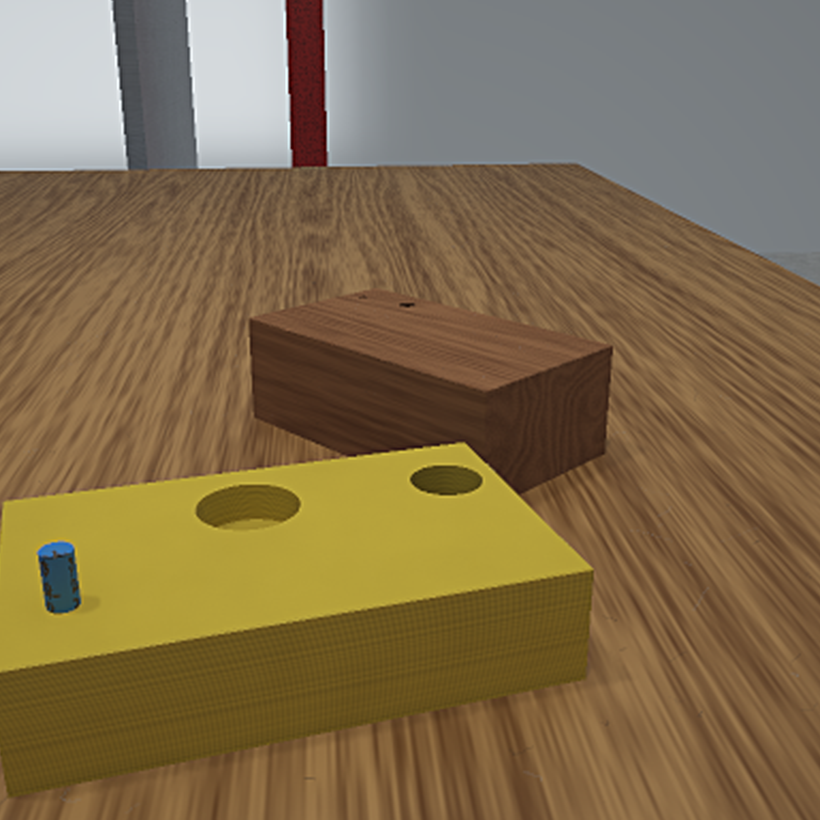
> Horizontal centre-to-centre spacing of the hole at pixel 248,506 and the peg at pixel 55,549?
7.1 centimeters.
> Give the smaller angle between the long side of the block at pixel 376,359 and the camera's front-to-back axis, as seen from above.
45°.
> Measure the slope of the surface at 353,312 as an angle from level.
0°.
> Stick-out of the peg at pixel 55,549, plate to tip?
1.6 centimeters.
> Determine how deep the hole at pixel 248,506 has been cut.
1.3 centimeters.
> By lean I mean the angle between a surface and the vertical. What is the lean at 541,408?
0°.
